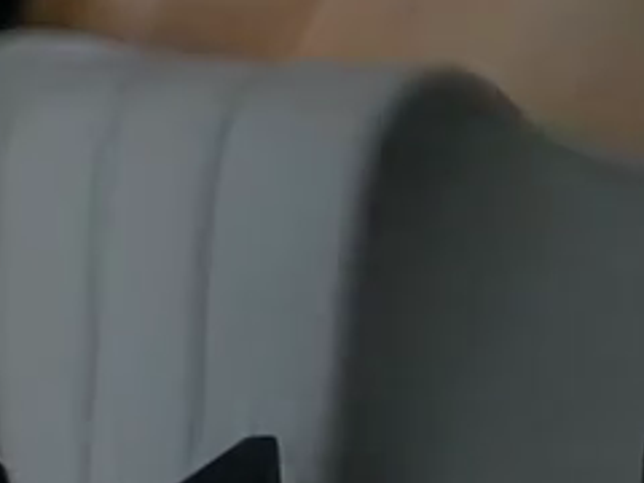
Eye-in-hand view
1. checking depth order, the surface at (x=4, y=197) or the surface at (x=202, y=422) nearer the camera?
The surface at (x=202, y=422)
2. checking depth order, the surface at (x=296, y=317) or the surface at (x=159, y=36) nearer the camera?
The surface at (x=296, y=317)
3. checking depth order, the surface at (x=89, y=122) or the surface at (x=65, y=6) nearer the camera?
The surface at (x=89, y=122)
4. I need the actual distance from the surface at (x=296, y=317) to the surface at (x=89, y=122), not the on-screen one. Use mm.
51mm
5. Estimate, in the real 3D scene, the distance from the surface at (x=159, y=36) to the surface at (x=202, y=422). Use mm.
98mm
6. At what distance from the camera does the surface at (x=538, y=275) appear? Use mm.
129mm
